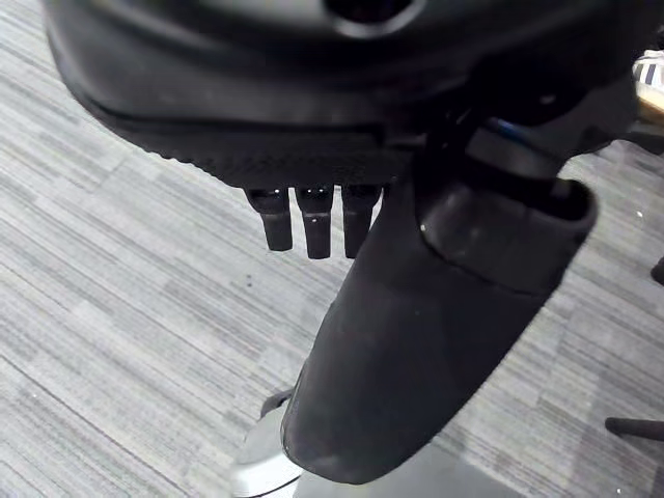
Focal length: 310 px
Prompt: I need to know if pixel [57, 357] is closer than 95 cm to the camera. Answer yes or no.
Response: yes

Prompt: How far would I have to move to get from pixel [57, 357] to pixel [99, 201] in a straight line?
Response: ~32.8 cm

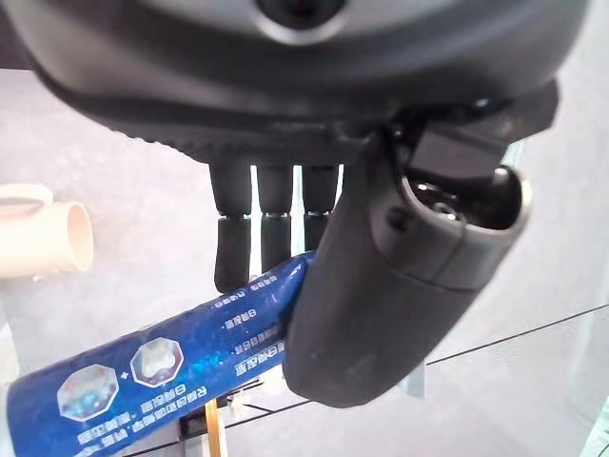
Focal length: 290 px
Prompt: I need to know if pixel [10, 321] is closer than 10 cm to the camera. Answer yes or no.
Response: no

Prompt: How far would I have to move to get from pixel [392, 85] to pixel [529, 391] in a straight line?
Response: ~107.2 cm

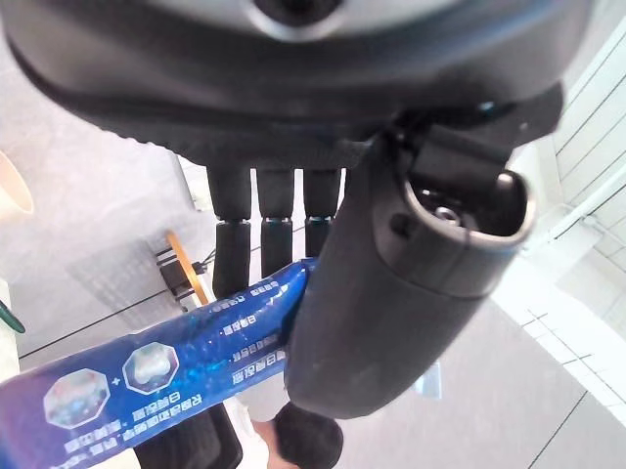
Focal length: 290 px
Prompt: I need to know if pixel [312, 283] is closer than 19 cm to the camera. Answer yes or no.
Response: yes

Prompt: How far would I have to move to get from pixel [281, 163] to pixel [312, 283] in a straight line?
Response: ~3.6 cm

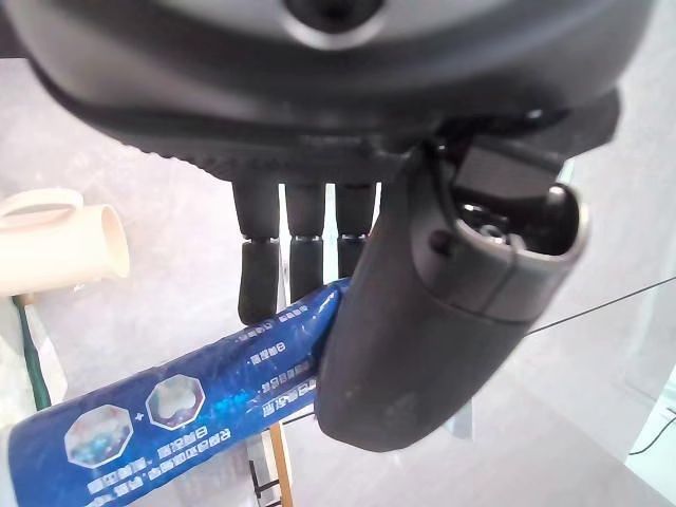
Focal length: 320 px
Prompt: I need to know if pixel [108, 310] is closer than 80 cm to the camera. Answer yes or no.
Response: yes

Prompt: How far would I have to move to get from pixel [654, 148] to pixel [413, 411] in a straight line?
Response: ~87.8 cm

